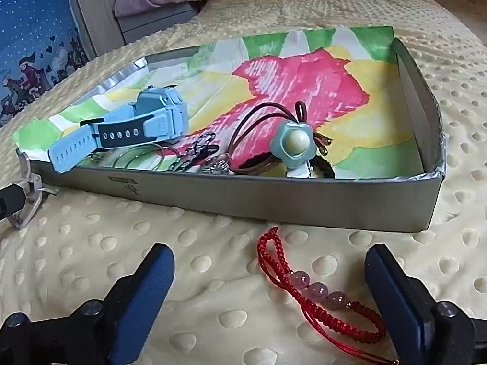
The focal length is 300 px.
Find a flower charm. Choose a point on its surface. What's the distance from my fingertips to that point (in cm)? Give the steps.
Where the fingertips would meet: at (269, 251), depth ~ 12.9 cm
Flower charm: at (292, 144), depth ~ 14.5 cm
Ahead = object depth - fingertip depth = 14.5 - 12.9 = 1.6 cm
Right of the fingertips ~ 1.2 cm
Down from the fingertips ~ -4.9 cm
Total distance = sqrt(ahead**2 + right**2 + down**2) = sqrt(1.6**2 + 1.2**2 + (-4.9)**2) = 5.3 cm
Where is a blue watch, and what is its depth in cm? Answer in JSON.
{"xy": [156, 116], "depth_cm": 19.1}
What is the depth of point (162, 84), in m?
0.35
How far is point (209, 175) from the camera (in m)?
0.13
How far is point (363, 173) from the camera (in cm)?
16.1
